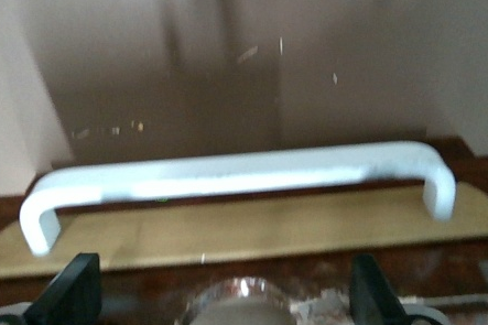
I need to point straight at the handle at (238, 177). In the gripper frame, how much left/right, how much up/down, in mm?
The gripper should go 3 mm to the right and 26 mm up.
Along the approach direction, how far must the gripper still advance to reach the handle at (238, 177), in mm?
Still 31 mm.
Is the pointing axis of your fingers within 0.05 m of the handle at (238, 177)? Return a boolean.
true
